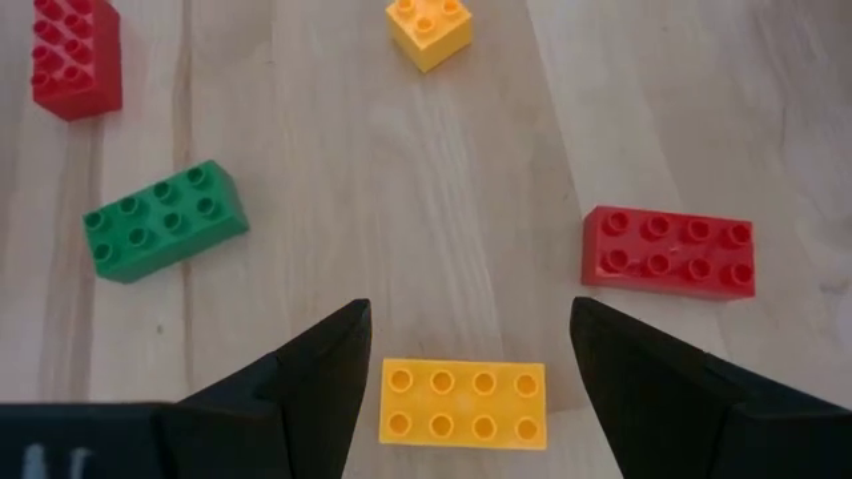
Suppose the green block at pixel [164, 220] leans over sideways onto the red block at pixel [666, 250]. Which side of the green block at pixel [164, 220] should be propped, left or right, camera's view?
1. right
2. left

1

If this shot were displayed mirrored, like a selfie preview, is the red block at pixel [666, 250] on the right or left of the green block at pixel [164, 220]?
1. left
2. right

1

